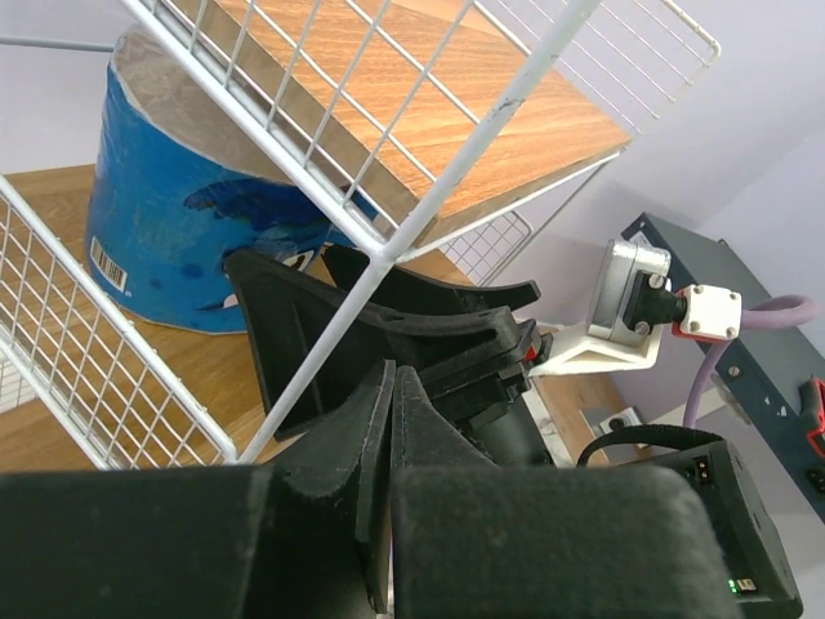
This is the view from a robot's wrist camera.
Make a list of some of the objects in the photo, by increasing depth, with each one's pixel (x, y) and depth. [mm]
1. blue paper towel pack: [178, 188]; 187 mm
2. wooden board: [557, 132]; 211 mm
3. wooden board: [218, 370]; 244 mm
4. dark gray metal box: [766, 372]; 555 mm

